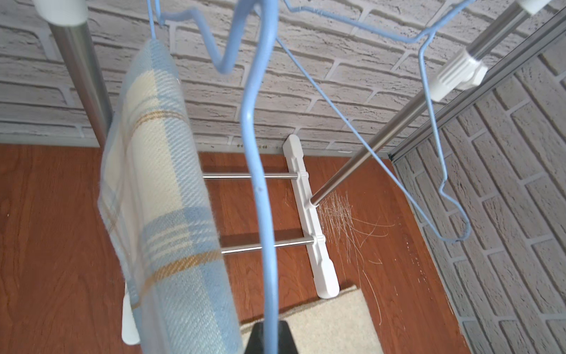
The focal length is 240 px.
Distance of the spot at pixel (431,163) from camera < 100 cm? Yes or no?
yes
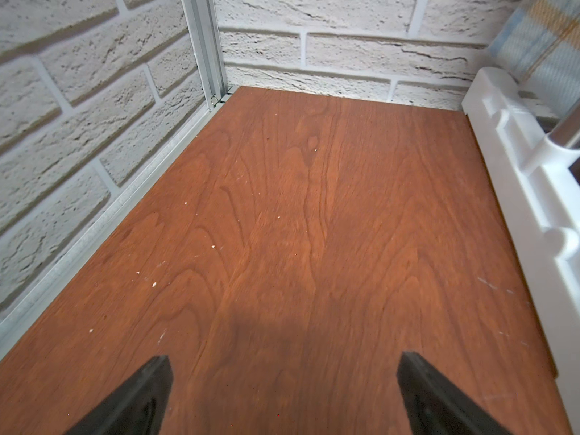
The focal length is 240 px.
Distance of the spot at pixel (473,95) from camera < 20 cm? Yes or no?
no
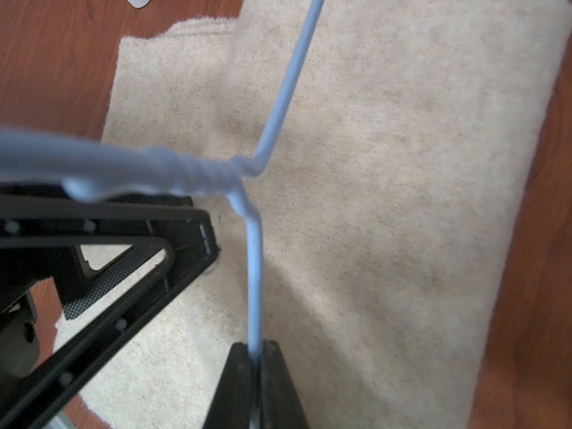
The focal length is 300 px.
Distance of the spot at pixel (464,251) from camera < 30 cm? Yes or no?
yes
